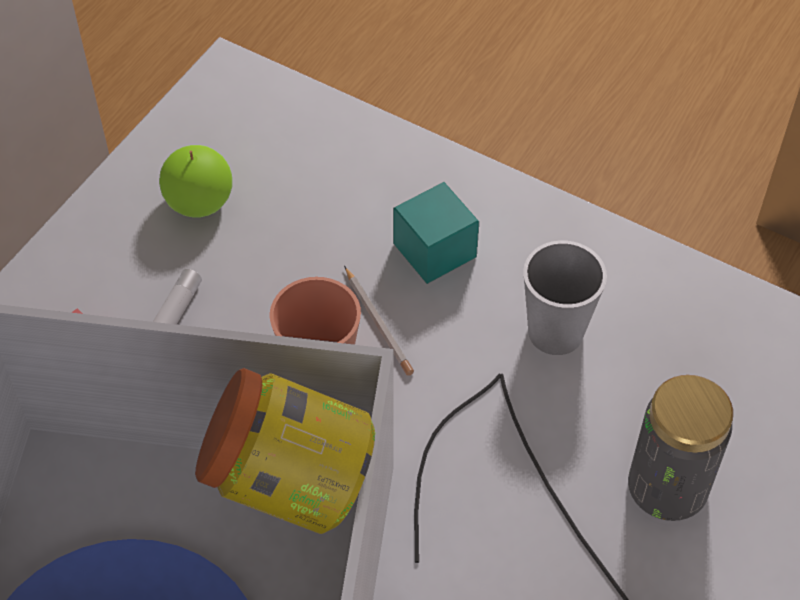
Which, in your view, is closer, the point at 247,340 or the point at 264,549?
the point at 247,340

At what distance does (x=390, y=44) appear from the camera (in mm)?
2305

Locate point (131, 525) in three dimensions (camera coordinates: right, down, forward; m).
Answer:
(-0.207, 0.174, 1.137)

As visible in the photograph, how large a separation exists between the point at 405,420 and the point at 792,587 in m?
0.33

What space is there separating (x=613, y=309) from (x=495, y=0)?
1.21 meters

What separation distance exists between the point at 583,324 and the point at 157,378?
34.5 centimetres

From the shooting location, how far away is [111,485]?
3.796ft

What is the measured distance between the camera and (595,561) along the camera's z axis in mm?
1122

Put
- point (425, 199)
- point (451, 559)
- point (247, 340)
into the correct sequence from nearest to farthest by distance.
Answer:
point (247, 340) < point (451, 559) < point (425, 199)

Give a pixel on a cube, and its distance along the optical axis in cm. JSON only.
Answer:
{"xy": [435, 232], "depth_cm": 123.9}

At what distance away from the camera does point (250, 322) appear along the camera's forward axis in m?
1.25

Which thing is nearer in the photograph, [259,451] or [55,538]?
[259,451]

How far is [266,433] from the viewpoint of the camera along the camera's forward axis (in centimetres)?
93.5

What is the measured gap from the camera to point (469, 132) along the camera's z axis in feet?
7.22

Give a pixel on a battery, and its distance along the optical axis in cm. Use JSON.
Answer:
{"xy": [179, 297], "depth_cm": 124.3}

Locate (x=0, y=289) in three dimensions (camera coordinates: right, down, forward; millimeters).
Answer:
(-343, -9, 1269)

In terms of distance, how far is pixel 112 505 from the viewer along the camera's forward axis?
1147 millimetres

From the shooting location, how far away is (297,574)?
111.4 centimetres

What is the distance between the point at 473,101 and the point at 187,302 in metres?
1.07
